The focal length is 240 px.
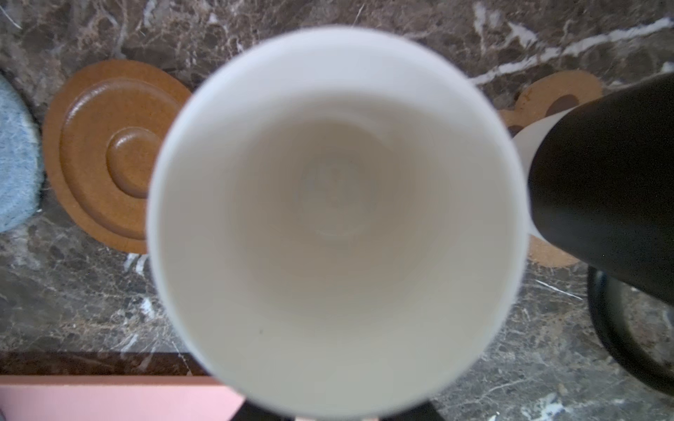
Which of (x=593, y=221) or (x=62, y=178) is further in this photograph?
(x=62, y=178)

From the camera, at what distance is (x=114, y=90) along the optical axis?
5.43 inches

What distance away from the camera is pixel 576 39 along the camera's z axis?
146 mm

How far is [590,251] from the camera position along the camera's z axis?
0.318ft

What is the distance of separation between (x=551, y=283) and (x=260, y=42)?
9.95 inches

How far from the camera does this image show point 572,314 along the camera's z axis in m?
0.177

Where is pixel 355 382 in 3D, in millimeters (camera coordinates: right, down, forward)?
(5, 43, 62)

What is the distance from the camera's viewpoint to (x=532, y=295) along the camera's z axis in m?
0.174

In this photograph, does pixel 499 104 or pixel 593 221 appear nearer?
pixel 593 221

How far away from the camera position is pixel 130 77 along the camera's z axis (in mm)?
136

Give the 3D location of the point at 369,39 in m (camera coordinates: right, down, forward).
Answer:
(0.006, -0.029, 0.044)

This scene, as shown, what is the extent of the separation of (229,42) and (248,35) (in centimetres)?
1.2

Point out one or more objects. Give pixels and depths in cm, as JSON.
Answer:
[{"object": "black cup", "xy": [601, 183], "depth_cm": 8.5}, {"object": "paw-shaped coaster", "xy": [562, 92], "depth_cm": 14.5}]

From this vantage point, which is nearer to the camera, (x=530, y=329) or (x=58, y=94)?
(x=58, y=94)

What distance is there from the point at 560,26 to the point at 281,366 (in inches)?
8.83

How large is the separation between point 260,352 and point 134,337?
182 millimetres

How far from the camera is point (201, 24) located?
0.142 m

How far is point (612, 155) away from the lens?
3.25 inches
